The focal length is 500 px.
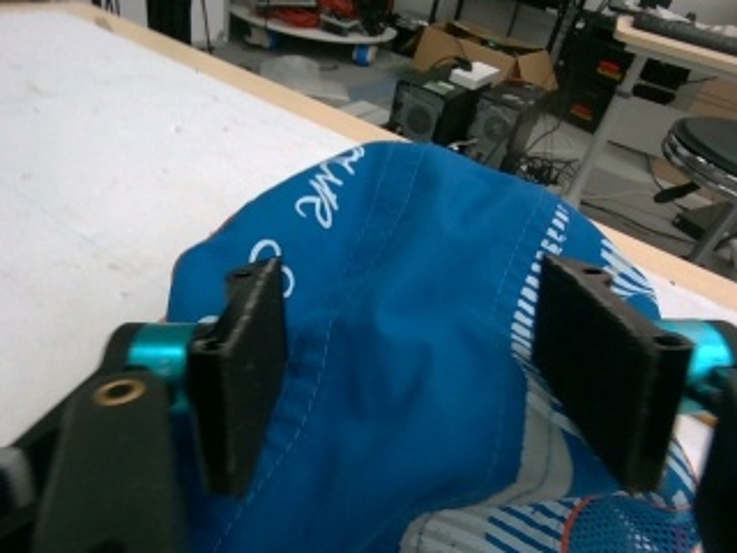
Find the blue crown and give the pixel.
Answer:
(413, 335)

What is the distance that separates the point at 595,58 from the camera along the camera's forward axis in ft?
7.90

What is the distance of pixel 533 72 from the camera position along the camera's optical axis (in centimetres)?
237.2

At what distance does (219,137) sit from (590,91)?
2.58 metres

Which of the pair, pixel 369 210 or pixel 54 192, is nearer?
pixel 369 210

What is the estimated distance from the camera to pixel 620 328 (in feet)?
0.24

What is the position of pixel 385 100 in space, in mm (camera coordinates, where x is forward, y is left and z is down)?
(2388, -81, -841)

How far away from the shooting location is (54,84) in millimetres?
361

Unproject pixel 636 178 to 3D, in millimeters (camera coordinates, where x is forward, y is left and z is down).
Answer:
(2225, -1185, -434)

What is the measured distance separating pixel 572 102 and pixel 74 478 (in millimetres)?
2915

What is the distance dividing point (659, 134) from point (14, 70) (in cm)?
171.5

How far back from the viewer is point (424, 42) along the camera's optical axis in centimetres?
245.7

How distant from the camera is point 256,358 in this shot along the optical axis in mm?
81

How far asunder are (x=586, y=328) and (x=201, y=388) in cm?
6.1

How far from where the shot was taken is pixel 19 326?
0.619 feet

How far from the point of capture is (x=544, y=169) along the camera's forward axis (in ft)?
6.45

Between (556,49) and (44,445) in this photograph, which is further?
(556,49)

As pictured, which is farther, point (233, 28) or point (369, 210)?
point (233, 28)
